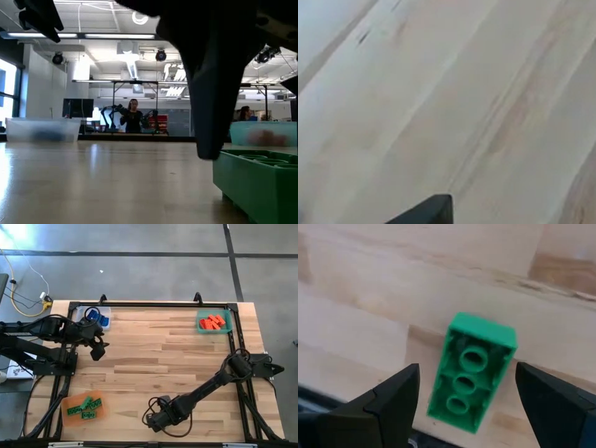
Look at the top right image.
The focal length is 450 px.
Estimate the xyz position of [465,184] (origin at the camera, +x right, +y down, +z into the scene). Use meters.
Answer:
(0.015, 0.054, 0.343)

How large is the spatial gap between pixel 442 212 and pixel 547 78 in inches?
11.50

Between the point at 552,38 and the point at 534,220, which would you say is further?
the point at 552,38

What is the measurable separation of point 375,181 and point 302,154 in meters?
0.060

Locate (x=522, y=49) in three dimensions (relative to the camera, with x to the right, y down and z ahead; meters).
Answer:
(0.065, -0.053, 0.382)

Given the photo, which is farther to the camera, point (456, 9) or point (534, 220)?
point (456, 9)

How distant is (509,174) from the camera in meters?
0.342

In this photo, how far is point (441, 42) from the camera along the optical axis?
15.44 inches

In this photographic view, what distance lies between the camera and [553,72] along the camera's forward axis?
1.218 feet

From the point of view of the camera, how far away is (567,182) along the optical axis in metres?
0.334

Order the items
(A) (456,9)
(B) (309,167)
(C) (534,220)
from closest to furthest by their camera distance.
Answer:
(C) (534,220)
(B) (309,167)
(A) (456,9)

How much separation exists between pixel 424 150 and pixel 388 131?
33 mm

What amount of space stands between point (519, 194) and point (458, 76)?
11.0cm

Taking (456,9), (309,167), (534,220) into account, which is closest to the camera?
(534,220)

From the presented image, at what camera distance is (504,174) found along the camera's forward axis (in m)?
0.343

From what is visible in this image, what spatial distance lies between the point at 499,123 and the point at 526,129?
23mm

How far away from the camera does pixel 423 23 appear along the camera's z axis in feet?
1.316

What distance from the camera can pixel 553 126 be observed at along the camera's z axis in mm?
353

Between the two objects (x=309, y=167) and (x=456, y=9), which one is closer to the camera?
(x=309, y=167)

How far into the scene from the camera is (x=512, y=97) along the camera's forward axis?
367 mm

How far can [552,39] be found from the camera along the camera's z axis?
1.257ft

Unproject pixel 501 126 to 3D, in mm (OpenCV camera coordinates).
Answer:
(44, 12, 358)

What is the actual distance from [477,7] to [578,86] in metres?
0.113
